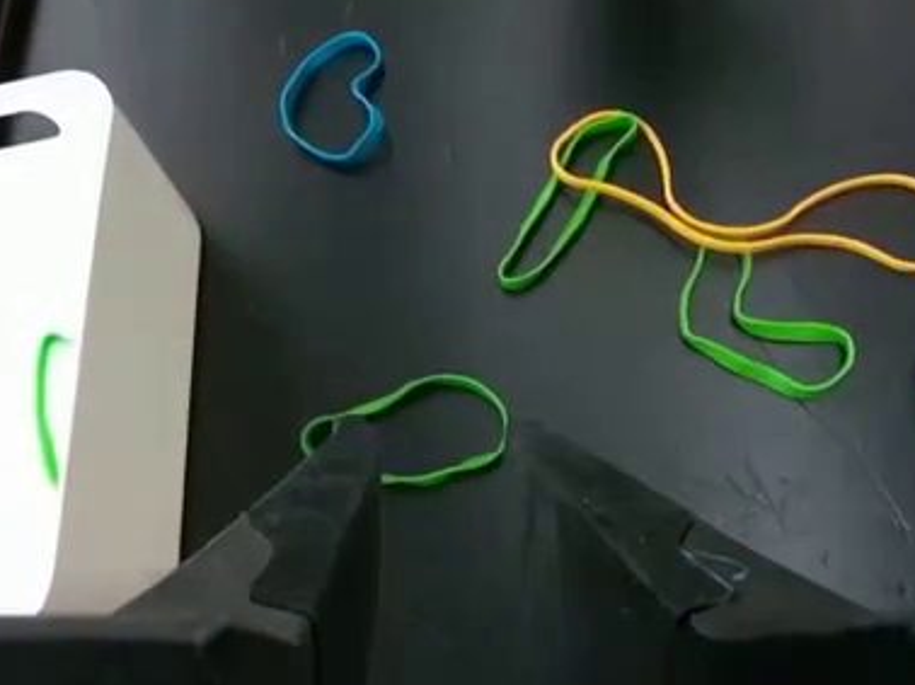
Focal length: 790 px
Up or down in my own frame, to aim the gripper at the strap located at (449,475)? down
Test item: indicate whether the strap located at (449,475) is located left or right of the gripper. right
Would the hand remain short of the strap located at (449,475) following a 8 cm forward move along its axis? yes
